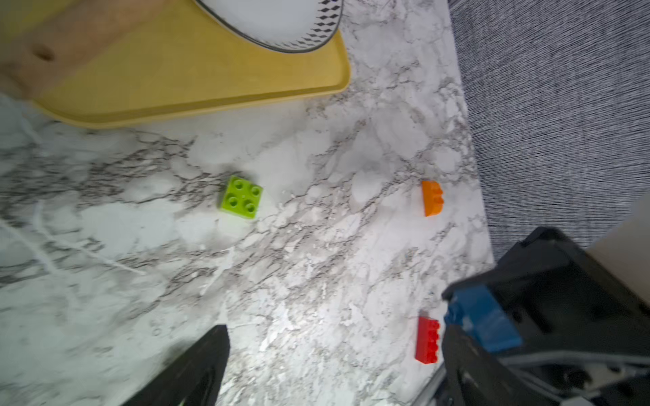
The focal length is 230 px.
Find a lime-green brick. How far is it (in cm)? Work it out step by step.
Pixel: (242, 195)
Endpoints: (236, 214), (247, 180)
Size in pixels = sqrt((247 - 236)^2 + (214 - 180)^2) = 36 px
Physical size: about 3.1 cm
Depth = focal length * physical size / size in pixels = 230 * 3.1 / 36 = 19.8 cm
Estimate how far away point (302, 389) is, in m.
0.25
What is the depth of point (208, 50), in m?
0.21
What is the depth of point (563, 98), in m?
0.46
